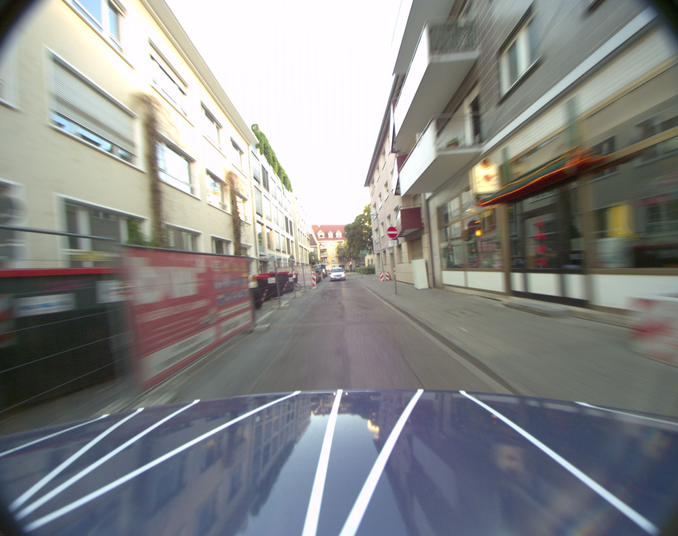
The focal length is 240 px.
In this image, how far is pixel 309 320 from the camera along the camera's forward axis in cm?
753

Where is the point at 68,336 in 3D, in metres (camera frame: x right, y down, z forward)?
(-3.44, 0.83, 3.01)

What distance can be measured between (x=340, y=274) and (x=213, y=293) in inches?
926

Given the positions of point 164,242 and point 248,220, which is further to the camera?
point 248,220

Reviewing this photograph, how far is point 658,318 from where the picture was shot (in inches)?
107

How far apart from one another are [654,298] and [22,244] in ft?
39.7

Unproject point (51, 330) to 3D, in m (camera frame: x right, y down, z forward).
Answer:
(-3.49, 0.72, 2.87)

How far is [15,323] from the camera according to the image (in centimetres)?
267

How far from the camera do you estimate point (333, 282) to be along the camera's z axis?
89.4 ft

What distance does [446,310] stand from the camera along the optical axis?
7.18 metres

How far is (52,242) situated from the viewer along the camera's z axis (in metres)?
6.08

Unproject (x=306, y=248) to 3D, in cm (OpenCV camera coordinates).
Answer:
(-756, -498, 5371)

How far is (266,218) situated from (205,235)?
1228 centimetres

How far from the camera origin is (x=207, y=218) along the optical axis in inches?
528

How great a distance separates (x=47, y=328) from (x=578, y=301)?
8261 mm

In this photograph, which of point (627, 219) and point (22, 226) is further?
point (22, 226)

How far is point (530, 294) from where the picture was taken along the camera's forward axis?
5.71m

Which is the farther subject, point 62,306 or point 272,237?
point 272,237

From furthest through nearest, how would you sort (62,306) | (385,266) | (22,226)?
(385,266) > (22,226) > (62,306)

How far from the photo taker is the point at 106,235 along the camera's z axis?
9.10 metres

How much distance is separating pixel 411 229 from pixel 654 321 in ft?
31.7

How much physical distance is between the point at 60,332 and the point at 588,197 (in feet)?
27.0

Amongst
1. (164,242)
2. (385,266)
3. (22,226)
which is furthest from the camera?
(385,266)
